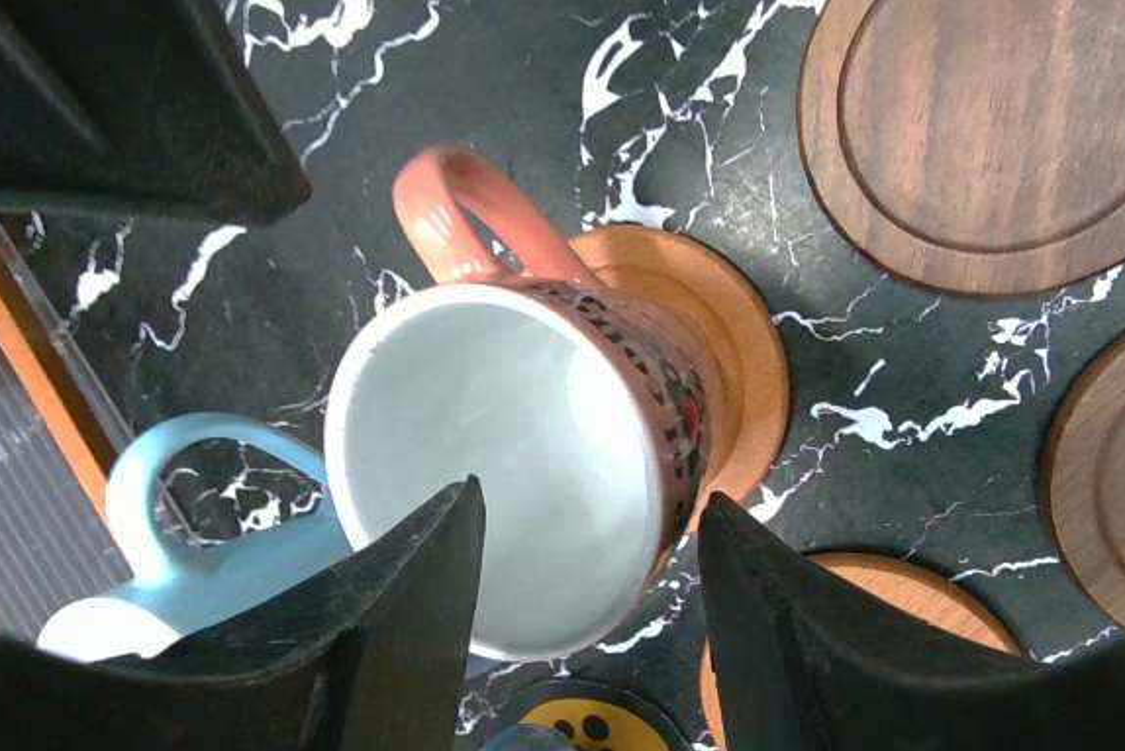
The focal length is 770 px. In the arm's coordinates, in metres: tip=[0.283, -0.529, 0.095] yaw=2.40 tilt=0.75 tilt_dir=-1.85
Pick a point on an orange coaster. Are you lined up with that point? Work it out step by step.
Orange coaster: pixel (739, 357)
Where the gripper would land if it went straight down: (694, 425)
Offset right in the image ≈ 0.014 m
Offset up in the image ≈ 0.021 m
Image right, in the arm's axes = (cos(yaw), sin(yaw)) = (cos(2.40), sin(2.40)) = (-0.737, 0.675)
Image up, in the arm's axes = (-sin(yaw), cos(yaw)) = (-0.675, -0.737)
Move = offset right × image right + offset up × image up = 0.014 × (-0.737, 0.675) + 0.021 × (-0.675, -0.737) = (-0.024, -0.006) m
Target = tip + move = (0.283, -0.529) + (-0.024, -0.006) = (0.259, -0.535) m
Distance to move = √((-0.024)² + (-0.006)²) = 0.025 m
Lined up (within 0.02 m)? 0.025 ≥ 0.02, so no
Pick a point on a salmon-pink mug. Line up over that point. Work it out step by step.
Salmon-pink mug: pixel (504, 455)
Where the gripper would land if it went straight down: (694, 425)
Offset right in the image ≈ -0.025 m
Offset up in the image ≈ 0.004 m
Image right, in the arm's axes = (cos(yaw), sin(yaw)) = (cos(2.40), sin(2.40)) = (-0.737, 0.675)
Image up, in the arm's axes = (-sin(yaw), cos(yaw)) = (-0.675, -0.737)
Move = offset right × image right + offset up × image up = -0.025 × (-0.737, 0.675) + 0.004 × (-0.675, -0.737) = (0.016, -0.020) m
Target = tip + move = (0.283, -0.529) + (0.016, -0.020) = (0.299, -0.549) m
Distance to move = √(0.016² + (-0.020)²) = 0.026 m
Lined up before moving (within 0.02 m)? 0.026 ≥ 0.02, so no
